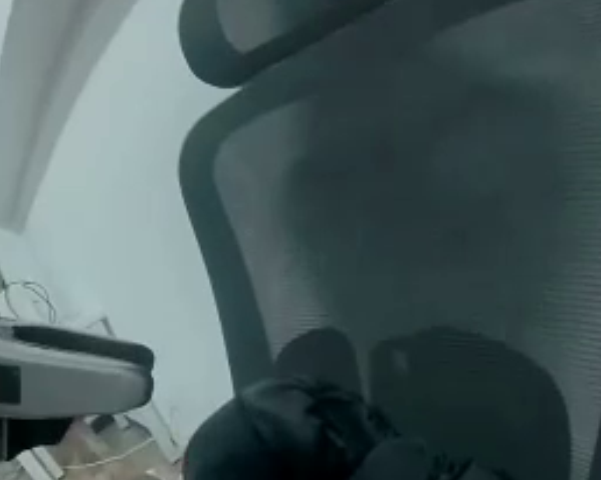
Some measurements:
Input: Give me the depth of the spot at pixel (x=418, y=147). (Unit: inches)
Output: 10.9 in
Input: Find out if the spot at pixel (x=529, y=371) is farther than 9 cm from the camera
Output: yes
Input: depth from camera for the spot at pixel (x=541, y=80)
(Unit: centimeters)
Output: 20.8 cm
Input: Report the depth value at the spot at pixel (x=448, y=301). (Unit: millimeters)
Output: 258 mm
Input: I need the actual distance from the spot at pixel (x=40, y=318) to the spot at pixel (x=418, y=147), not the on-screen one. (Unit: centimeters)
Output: 154.0 cm
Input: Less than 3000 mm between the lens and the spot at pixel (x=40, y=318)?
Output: yes
